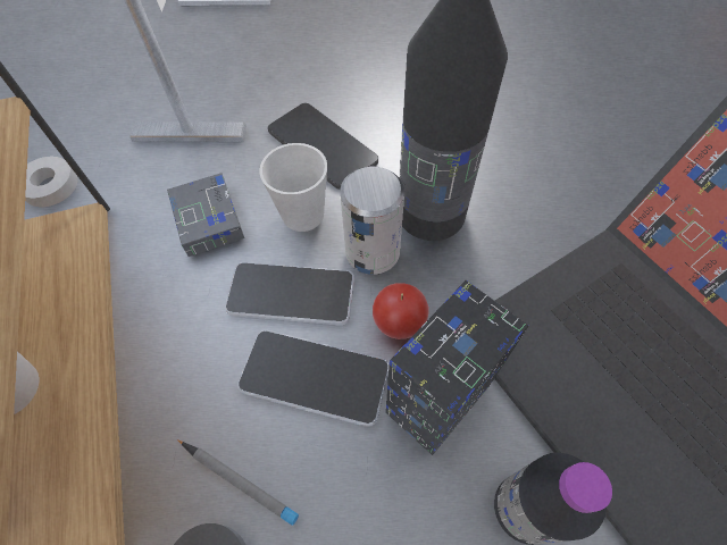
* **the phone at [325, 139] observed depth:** 696 mm
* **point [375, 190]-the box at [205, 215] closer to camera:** point [375, 190]
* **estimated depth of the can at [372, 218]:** 492 mm
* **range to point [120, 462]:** 491 mm
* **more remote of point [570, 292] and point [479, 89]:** point [570, 292]
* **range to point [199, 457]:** 482 mm
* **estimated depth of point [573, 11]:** 846 mm
